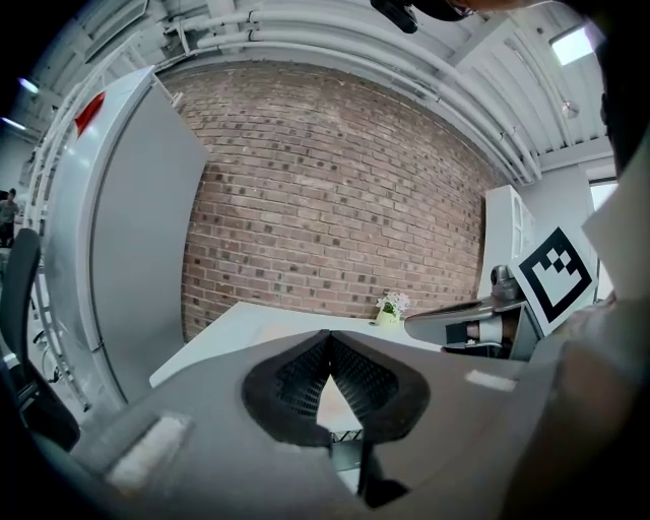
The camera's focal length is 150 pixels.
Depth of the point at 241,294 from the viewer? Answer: ~73.9 centimeters
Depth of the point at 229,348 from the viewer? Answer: ~37.4 centimeters
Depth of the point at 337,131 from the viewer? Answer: ~77.6 centimeters
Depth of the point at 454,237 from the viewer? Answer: ~95.5 centimeters
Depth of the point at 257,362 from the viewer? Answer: ~6.1 centimeters
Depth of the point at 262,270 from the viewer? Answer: ~75.3 centimeters
